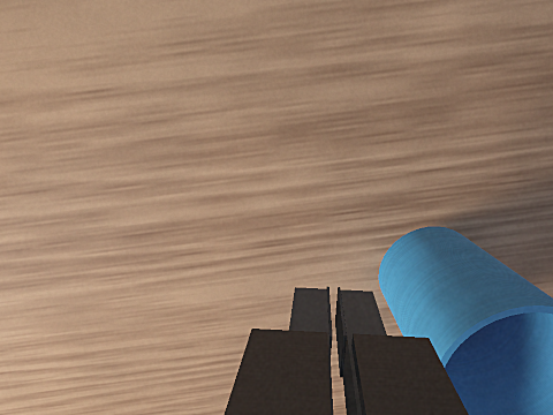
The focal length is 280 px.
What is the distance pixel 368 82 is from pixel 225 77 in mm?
77

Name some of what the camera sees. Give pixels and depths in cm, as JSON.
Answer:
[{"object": "mug", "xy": [502, 353], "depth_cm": 13.3}]

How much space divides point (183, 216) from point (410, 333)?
0.14 meters

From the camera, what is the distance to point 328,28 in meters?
0.14

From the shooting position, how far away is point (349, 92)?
14.7cm

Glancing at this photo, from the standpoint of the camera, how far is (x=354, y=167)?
6.25 inches

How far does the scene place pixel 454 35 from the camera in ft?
0.44

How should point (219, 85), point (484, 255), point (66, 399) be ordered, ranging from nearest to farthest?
point (484, 255) < point (219, 85) < point (66, 399)

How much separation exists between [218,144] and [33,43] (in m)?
0.10

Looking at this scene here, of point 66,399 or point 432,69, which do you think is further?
point 66,399

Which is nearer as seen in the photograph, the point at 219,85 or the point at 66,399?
the point at 219,85

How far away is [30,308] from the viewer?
0.676 feet

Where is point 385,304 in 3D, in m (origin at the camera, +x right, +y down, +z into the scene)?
(0.078, 0.068, 0.185)

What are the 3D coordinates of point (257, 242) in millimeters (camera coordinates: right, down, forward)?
(-10, 22, 178)

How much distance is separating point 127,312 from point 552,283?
0.29 metres

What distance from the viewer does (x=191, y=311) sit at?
0.20 metres

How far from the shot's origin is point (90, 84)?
15.9 centimetres

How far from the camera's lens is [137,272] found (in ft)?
0.63
